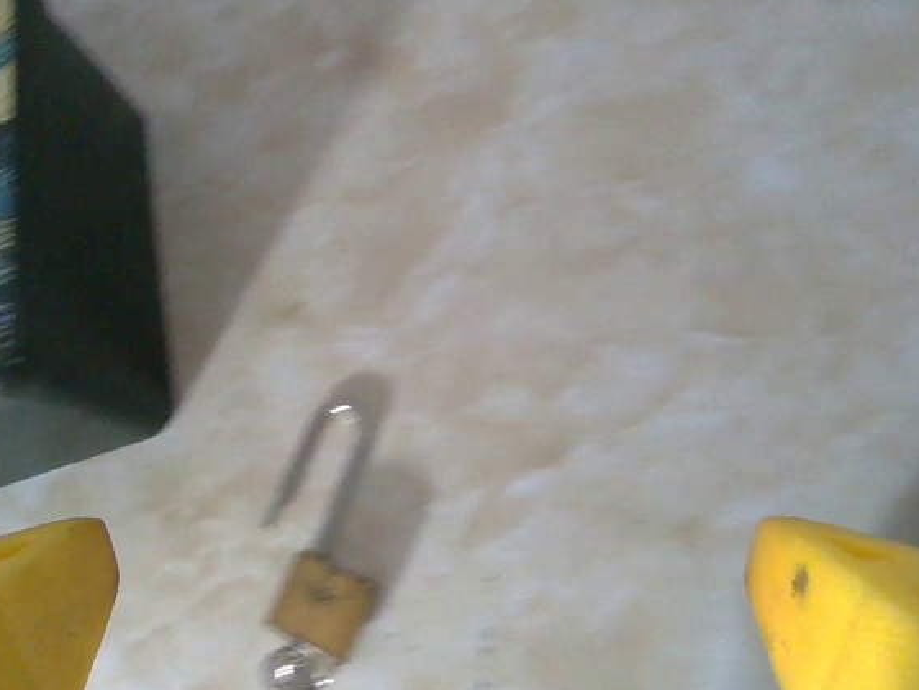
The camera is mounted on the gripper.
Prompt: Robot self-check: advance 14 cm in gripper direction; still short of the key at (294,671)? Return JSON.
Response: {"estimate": false}

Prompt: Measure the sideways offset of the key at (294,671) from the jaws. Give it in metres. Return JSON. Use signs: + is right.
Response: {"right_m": -0.05}

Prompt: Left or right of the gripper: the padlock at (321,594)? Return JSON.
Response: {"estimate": "left"}

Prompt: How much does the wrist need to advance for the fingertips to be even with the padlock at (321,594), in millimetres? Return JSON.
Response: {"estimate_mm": 81}

